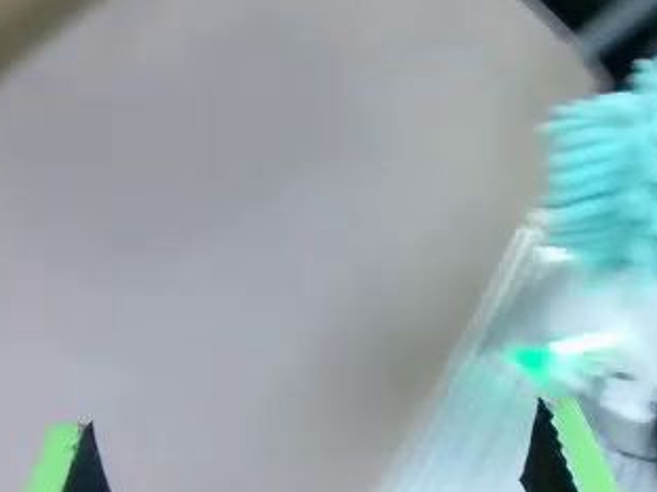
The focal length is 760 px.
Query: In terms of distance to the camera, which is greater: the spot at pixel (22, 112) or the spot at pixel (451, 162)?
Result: the spot at pixel (451, 162)
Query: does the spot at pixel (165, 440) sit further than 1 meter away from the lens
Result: no
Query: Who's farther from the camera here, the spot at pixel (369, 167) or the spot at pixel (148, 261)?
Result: the spot at pixel (369, 167)
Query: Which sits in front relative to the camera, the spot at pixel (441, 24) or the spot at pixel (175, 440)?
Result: the spot at pixel (175, 440)
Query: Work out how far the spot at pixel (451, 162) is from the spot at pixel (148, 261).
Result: about 0.356 meters
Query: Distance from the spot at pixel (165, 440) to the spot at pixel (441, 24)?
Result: about 0.583 meters
